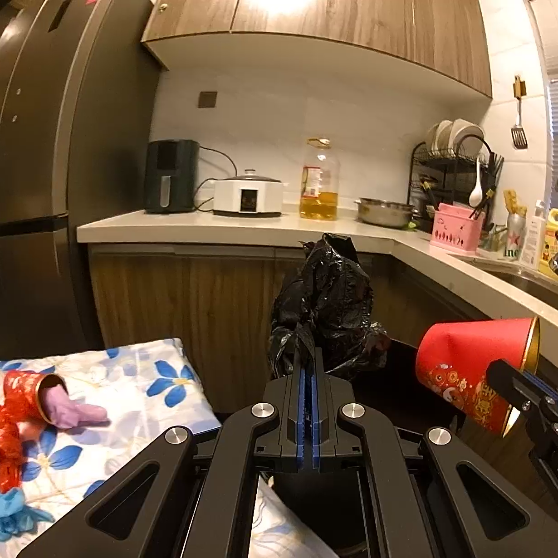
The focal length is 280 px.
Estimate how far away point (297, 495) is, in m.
0.225
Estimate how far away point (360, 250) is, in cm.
77.2
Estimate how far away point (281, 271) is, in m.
0.781
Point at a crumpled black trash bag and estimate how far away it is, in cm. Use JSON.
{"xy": [325, 295], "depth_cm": 12.6}
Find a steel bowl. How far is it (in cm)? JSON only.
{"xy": [384, 211], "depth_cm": 108.0}
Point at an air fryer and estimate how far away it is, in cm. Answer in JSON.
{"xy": [171, 177], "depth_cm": 88.7}
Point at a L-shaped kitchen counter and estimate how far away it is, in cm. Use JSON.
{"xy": [239, 227], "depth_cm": 70.7}
